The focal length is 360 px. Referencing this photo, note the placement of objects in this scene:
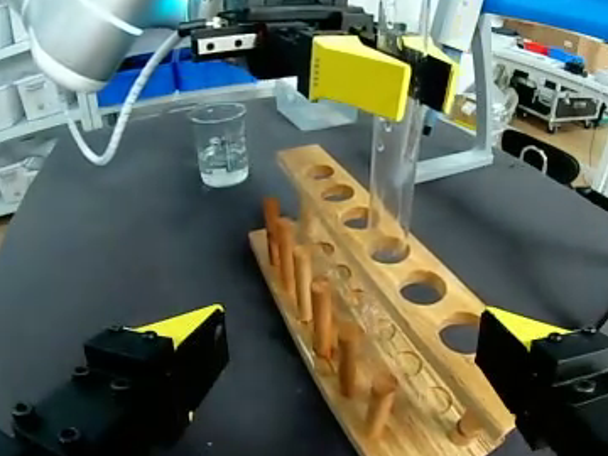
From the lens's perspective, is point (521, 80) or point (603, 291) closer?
point (603, 291)

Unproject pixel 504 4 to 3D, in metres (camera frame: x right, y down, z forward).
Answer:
(0.171, -0.195, 0.230)

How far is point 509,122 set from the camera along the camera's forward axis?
269.6 centimetres

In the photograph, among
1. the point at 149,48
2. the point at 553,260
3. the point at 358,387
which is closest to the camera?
the point at 358,387

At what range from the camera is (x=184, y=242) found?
0.324 m

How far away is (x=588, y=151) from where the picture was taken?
7.417 ft

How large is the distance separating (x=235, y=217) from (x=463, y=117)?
2.093 m

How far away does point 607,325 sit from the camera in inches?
7.04

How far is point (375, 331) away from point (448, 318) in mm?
83

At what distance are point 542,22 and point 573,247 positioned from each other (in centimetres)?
22.1

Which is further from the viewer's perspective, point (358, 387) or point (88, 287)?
point (88, 287)

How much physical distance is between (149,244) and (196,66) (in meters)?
1.454

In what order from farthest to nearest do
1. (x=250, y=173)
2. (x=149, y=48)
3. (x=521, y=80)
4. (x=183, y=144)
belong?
1. (x=521, y=80)
2. (x=149, y=48)
3. (x=183, y=144)
4. (x=250, y=173)

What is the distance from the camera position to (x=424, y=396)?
0.179 meters

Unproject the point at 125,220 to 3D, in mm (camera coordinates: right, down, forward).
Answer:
(-194, -3, 353)

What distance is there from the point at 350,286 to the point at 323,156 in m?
0.099

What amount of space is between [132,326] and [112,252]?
102 mm

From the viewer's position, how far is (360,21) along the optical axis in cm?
17.5

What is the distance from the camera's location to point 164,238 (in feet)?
1.079

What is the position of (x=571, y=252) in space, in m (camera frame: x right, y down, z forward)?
(0.259, 0.032, 0.277)

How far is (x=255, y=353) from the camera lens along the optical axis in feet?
0.745

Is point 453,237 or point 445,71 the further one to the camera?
point 453,237

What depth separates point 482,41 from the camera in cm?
31.7
